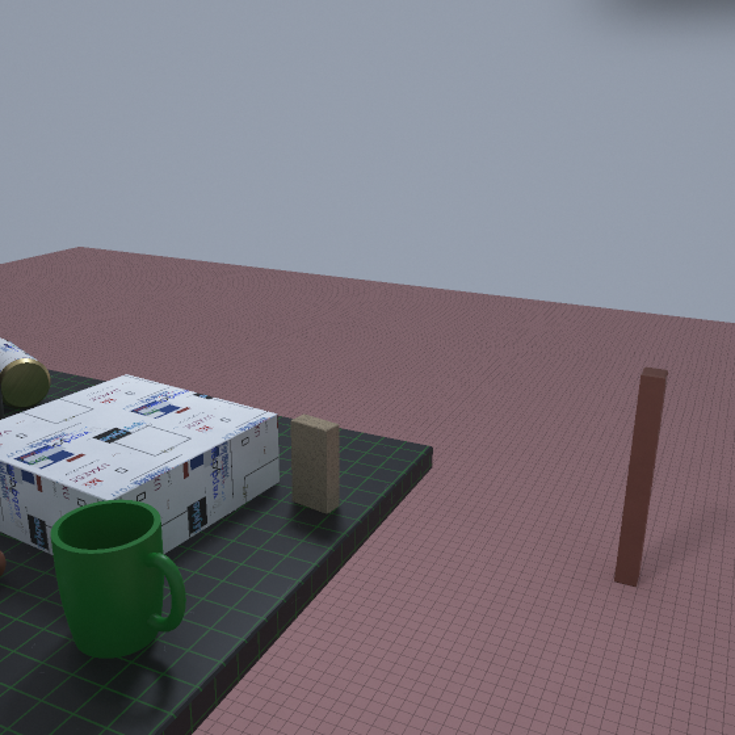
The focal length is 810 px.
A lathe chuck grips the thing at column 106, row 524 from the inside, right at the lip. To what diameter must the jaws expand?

Approximately 6.6cm

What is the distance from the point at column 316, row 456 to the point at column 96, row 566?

Approximately 26.2cm

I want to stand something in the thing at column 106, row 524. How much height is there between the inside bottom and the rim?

Approximately 8.7cm

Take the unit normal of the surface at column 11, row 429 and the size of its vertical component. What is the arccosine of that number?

Approximately 0 deg

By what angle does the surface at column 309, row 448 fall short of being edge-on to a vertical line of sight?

Approximately 0 deg

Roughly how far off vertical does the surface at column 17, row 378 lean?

Approximately 0 deg

